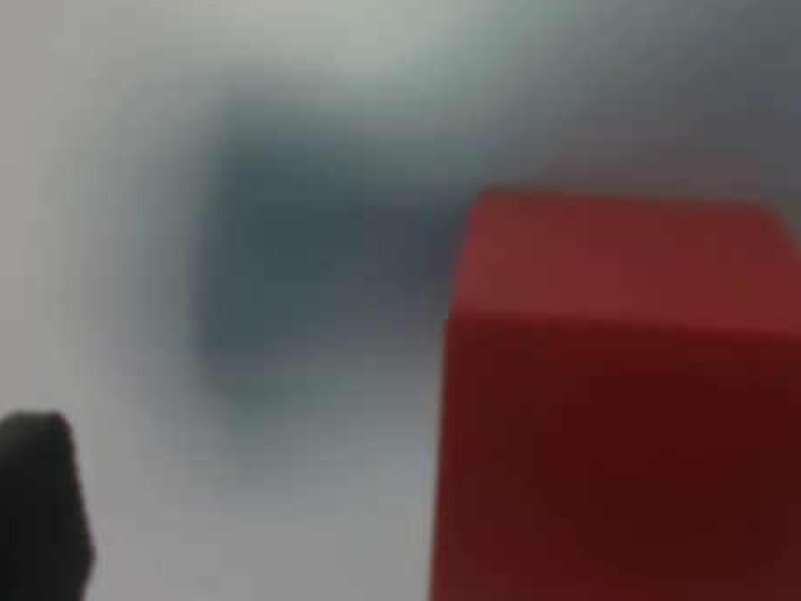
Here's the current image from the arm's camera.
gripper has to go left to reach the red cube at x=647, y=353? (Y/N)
N.
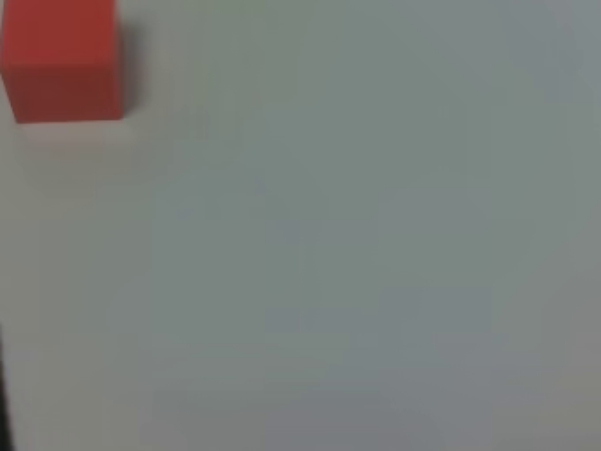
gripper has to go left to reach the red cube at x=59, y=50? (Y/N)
Y.
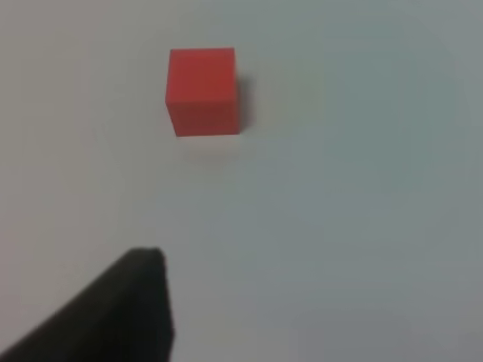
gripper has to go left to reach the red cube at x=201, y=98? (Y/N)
Y.
